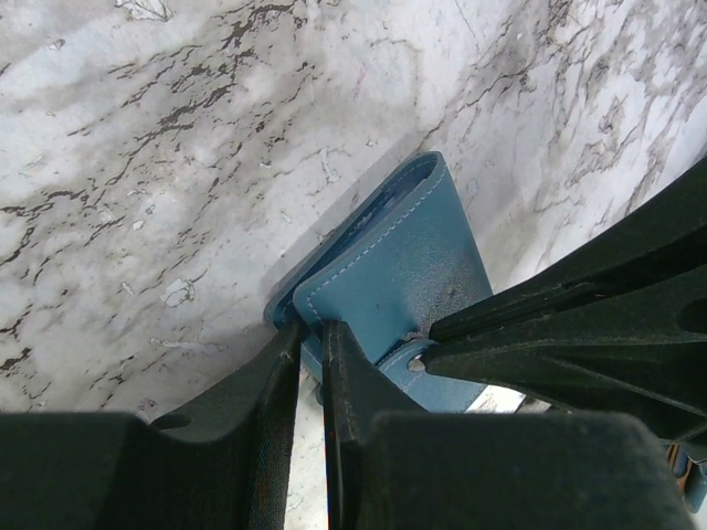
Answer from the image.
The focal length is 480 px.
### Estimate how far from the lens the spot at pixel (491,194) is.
21.4 centimetres.

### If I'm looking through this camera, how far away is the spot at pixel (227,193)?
12.6 centimetres.

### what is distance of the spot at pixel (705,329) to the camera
10.9 centimetres.

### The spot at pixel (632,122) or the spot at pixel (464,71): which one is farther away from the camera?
The spot at pixel (632,122).

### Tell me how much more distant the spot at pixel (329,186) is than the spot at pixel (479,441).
11.7 centimetres.

